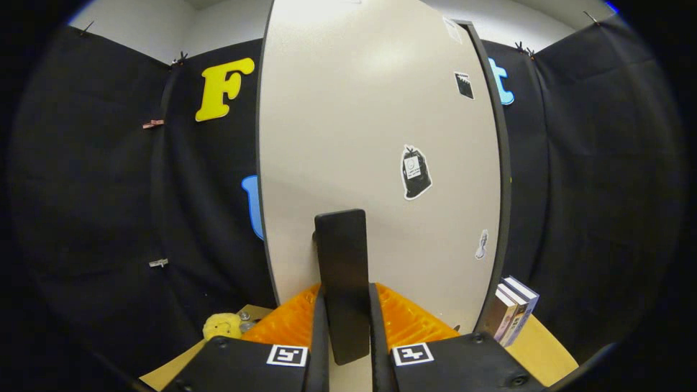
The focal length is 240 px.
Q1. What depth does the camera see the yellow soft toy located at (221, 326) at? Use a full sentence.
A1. The estimated depth of the yellow soft toy located at (221, 326) from the camera is 53 cm.

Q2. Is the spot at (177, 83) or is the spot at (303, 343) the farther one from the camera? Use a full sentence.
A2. When the spot at (177, 83) and the spot at (303, 343) are compared by camera distance, the farther is the spot at (177, 83).

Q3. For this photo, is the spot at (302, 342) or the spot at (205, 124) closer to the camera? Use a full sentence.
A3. In this photo, of the spot at (302, 342) and the spot at (205, 124), the one closer to the camera is the spot at (302, 342).

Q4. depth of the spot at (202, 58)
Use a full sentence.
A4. From the lens, the spot at (202, 58) is about 78 cm away.

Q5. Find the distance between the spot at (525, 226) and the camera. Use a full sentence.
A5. Relative to the camera, the spot at (525, 226) sits at a depth of 84 cm.

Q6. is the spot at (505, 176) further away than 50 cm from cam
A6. no

